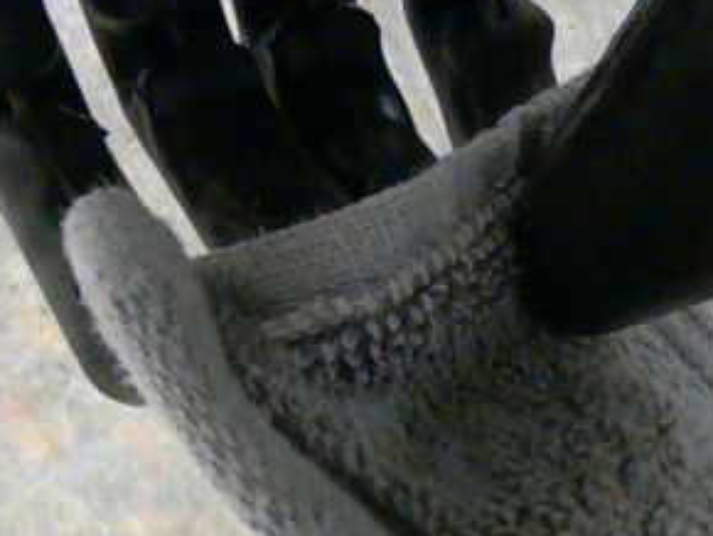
* **the spot at pixel (109, 424) range from camera:** 0.57 m
* **the spot at pixel (55, 411) range from camera:** 0.56 m
* **the spot at pixel (89, 458) range from camera:** 0.56 m
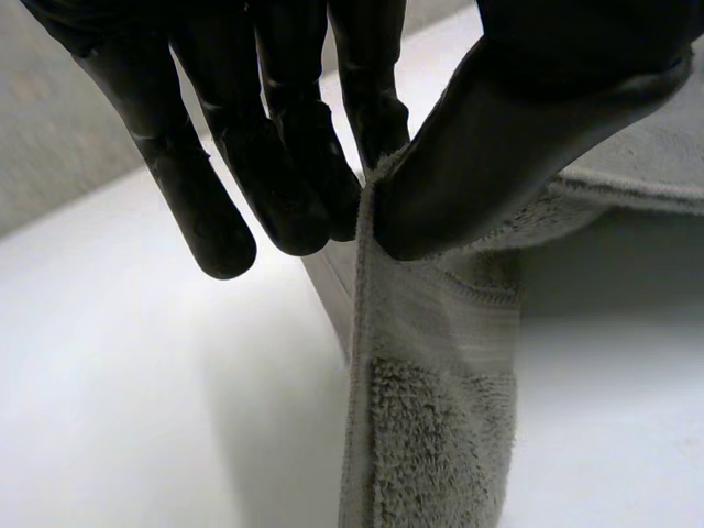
* **the spot at pixel (655, 419) range from camera:** 0.18 m
* **the spot at pixel (651, 327) range from camera:** 0.20 m
* **the spot at pixel (62, 310) range from camera:** 0.38 m
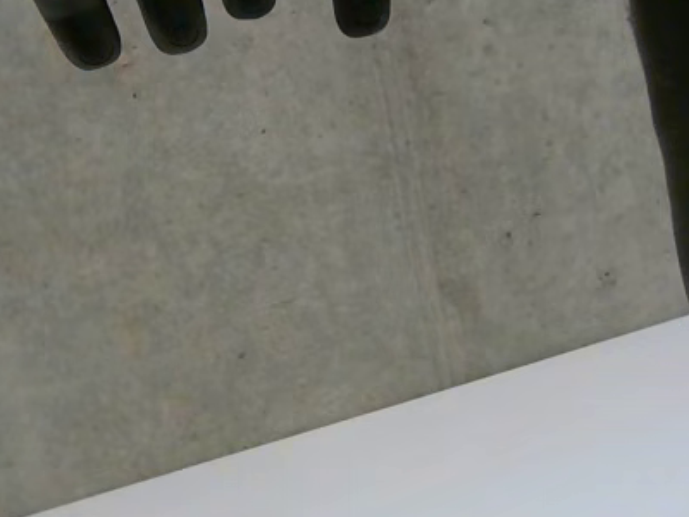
* **the spot at pixel (264, 105) range from camera:** 0.66 m
* **the spot at pixel (627, 343) range from camera:** 0.76 m
* **the spot at pixel (415, 137) range from camera:** 0.69 m
